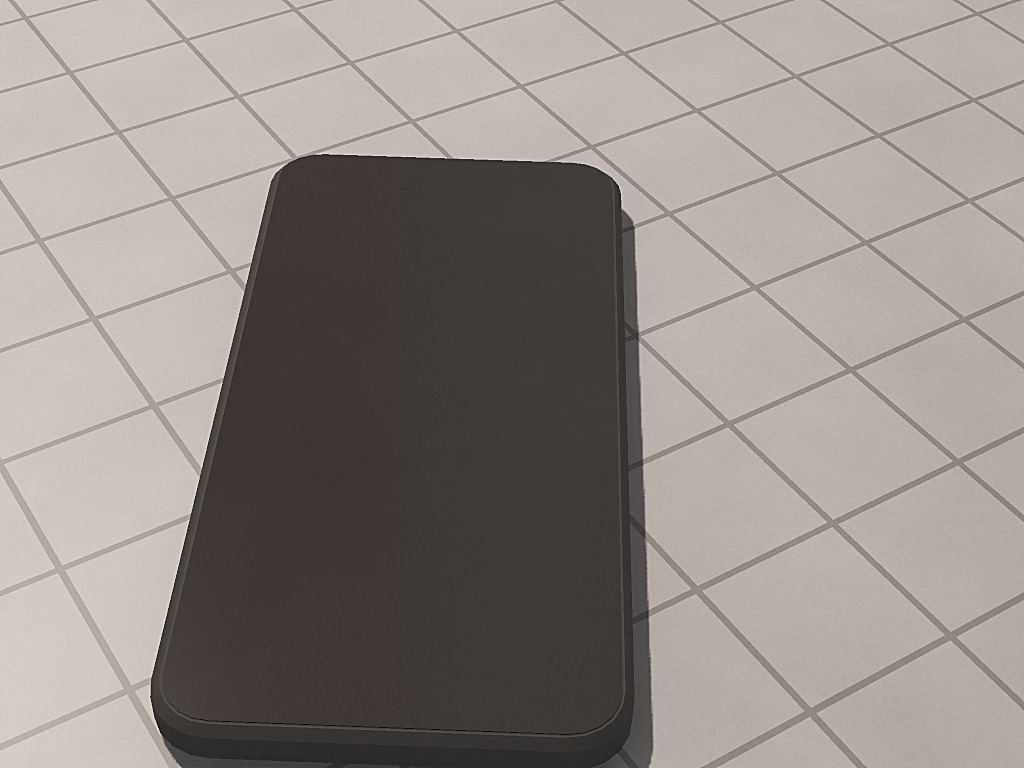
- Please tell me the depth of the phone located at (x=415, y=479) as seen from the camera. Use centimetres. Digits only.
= 29.2
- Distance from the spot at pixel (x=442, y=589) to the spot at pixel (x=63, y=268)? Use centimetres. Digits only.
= 12.3
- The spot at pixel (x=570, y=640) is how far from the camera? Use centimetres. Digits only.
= 26.6
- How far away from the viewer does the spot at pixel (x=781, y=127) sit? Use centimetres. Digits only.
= 39.2
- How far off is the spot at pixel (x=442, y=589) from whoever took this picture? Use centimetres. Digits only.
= 27.4
